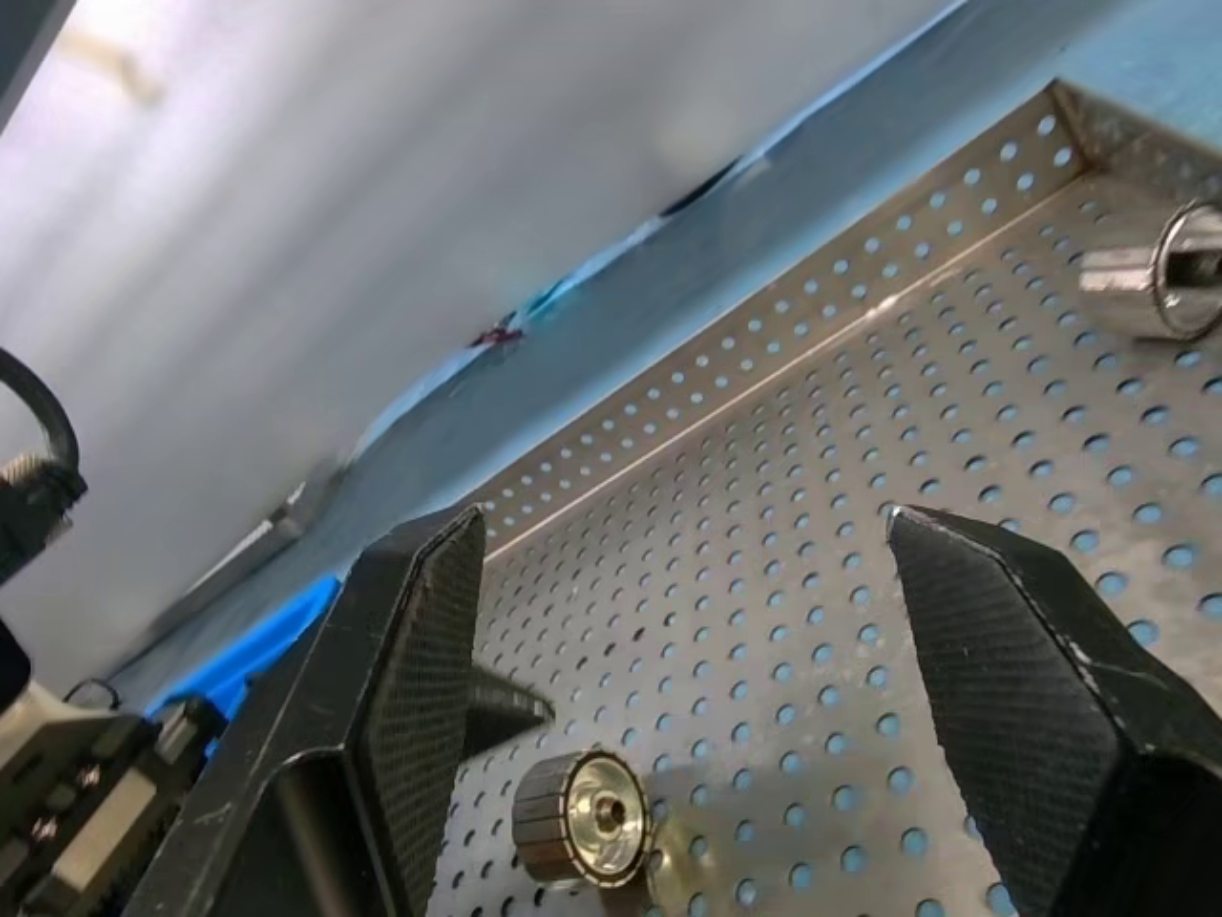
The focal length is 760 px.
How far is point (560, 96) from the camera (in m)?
0.622
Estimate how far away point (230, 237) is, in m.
0.749
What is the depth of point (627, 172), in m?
0.660
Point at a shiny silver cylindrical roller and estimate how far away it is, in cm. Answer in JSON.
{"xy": [583, 830], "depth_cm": 20.5}
